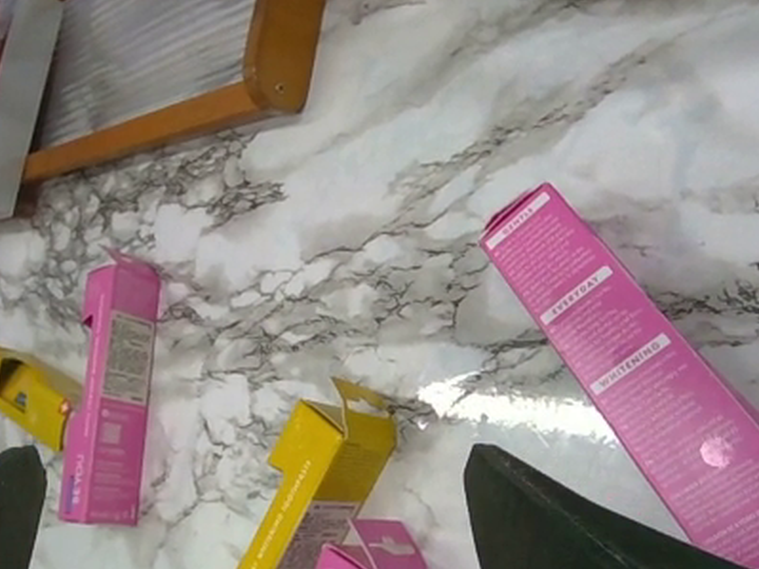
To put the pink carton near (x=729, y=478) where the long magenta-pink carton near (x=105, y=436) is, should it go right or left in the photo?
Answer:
left
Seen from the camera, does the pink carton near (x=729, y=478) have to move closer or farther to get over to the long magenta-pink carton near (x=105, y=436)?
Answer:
farther
